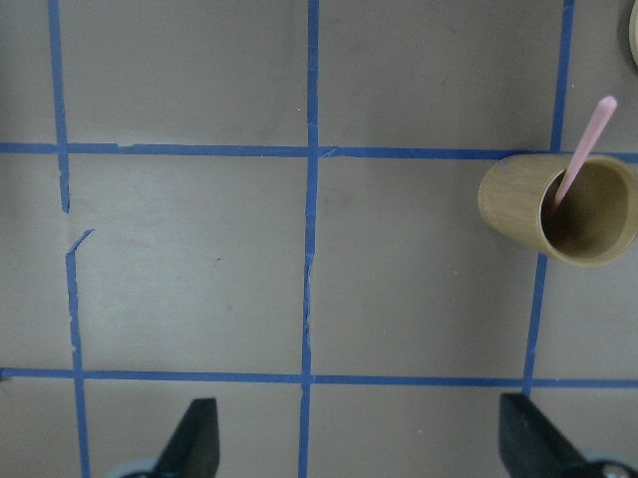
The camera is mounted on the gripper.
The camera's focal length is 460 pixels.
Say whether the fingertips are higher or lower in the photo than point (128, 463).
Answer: higher
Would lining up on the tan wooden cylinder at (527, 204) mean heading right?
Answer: yes
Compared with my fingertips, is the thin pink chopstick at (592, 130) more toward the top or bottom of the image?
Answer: top
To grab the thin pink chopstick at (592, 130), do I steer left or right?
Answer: right
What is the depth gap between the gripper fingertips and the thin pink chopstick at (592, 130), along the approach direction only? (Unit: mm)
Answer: ~117 mm
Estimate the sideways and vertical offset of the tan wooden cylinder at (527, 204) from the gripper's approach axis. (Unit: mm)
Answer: 145 mm right; 67 mm up
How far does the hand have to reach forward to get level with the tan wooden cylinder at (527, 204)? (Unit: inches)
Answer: ~7.8 in
